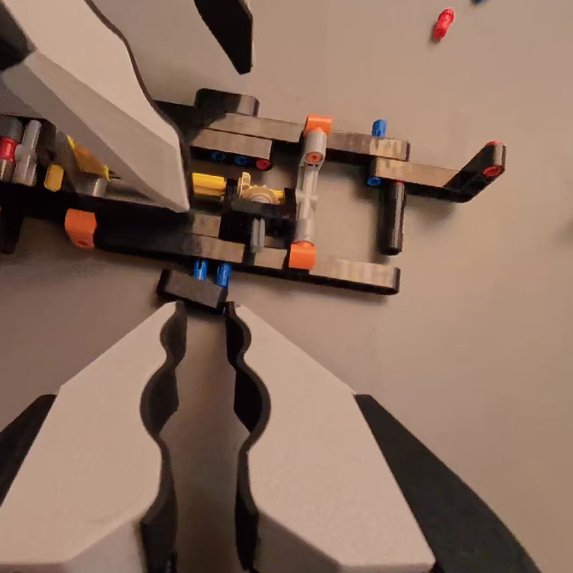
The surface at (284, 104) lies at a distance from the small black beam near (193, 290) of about 8.6 cm.
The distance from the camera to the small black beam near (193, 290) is 15.0 cm.
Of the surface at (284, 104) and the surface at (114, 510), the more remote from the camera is the surface at (284, 104).
